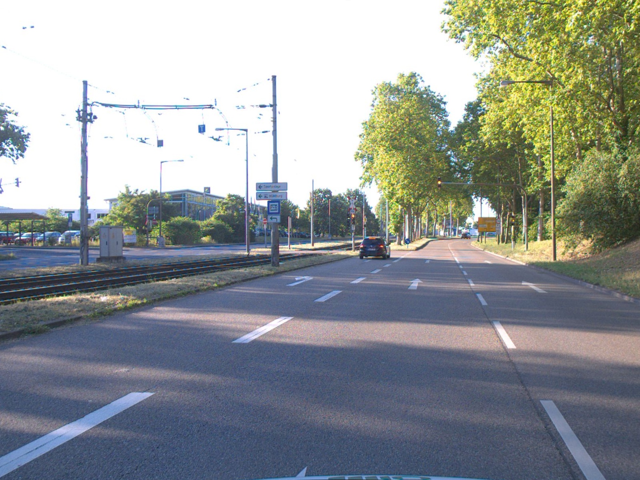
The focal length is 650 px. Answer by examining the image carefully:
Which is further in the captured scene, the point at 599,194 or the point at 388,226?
the point at 388,226

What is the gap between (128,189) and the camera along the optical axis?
80.8m

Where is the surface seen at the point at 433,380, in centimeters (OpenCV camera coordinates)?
(121, 143, 688)

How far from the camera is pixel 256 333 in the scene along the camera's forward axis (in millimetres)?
10008

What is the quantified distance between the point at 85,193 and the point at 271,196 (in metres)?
8.84

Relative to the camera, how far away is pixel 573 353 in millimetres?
8515

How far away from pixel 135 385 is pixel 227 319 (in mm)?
5030

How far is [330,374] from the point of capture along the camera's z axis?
23.3 feet

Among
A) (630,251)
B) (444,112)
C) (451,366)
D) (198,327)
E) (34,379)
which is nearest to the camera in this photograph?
(34,379)

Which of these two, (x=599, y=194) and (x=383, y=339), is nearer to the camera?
(x=383, y=339)

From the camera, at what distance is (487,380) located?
688 centimetres

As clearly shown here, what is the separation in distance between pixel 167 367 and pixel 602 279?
16.9m

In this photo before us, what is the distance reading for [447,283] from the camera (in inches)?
830

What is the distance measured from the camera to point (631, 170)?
3319cm

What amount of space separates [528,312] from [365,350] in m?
5.85

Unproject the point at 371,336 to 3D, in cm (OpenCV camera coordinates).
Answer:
(80, 142, 997)

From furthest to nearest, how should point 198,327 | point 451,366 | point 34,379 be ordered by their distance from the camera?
point 198,327, point 451,366, point 34,379

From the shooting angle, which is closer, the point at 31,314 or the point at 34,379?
the point at 34,379

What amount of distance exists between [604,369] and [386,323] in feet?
14.6

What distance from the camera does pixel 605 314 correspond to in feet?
42.0

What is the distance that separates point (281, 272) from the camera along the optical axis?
1003 inches

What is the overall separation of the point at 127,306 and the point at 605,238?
3097 cm

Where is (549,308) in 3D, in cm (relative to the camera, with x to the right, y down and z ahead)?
(497, 142, 1385)
